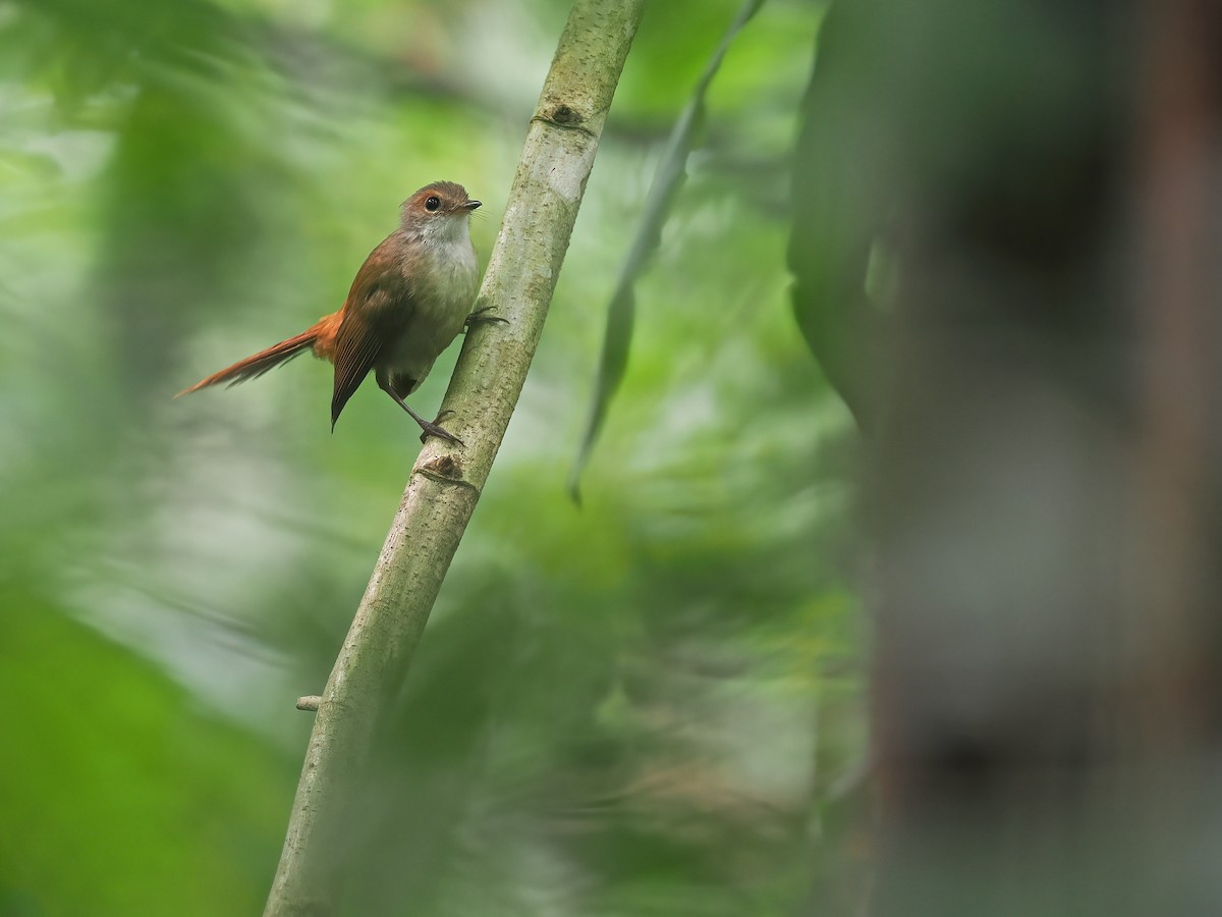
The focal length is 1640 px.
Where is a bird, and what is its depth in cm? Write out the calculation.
Position in the image: (392, 308)
Edge pixels: (175, 396), (478, 206)
Apparent size = sqrt((478 - 175)^2 + (396 - 206)^2) = 358 px
Actual size ≈ 12.6 cm
Distance = focal length * actual size / apparent size = 1640 * 12.6 / 358 = 57.7 cm
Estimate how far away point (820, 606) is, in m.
0.461
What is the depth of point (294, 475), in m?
0.591
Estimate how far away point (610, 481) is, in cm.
52.3
